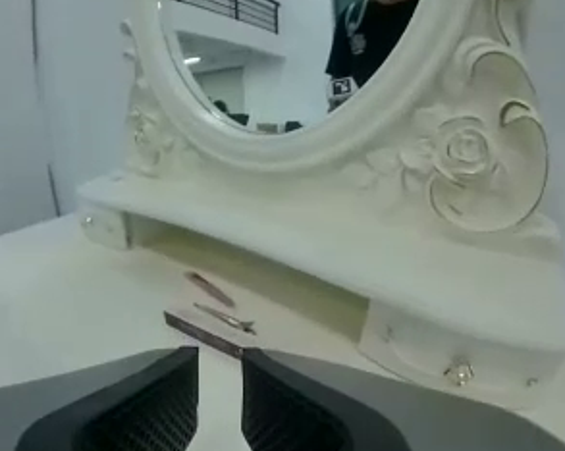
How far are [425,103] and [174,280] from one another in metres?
0.372

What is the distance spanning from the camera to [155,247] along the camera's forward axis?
0.464m

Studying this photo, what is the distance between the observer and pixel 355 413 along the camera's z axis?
0.070m

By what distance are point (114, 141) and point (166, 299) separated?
527 millimetres

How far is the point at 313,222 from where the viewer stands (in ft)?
1.188

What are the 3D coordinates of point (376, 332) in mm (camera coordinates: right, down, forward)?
(88, 97, 262)

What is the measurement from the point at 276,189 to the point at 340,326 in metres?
0.195

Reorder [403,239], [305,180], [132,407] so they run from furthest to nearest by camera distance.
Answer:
1. [305,180]
2. [403,239]
3. [132,407]

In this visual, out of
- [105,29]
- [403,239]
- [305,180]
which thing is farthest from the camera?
[105,29]

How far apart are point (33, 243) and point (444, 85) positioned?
69.1 cm

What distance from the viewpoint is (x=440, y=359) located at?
0.741 feet

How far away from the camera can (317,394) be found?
79mm

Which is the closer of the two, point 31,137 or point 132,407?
point 132,407

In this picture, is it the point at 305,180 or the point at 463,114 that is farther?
the point at 305,180

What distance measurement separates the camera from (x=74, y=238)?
477mm

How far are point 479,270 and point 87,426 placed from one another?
0.309m

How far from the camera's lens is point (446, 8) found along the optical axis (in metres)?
0.235

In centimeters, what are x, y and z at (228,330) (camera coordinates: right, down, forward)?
(-5.6, 11.4, 30.3)

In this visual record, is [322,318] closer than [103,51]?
Yes

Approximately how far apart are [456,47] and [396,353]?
0.290 metres

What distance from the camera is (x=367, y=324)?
0.270m

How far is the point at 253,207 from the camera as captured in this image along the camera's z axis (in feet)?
1.349

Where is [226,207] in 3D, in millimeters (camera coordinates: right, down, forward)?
(-78, -26, 405)
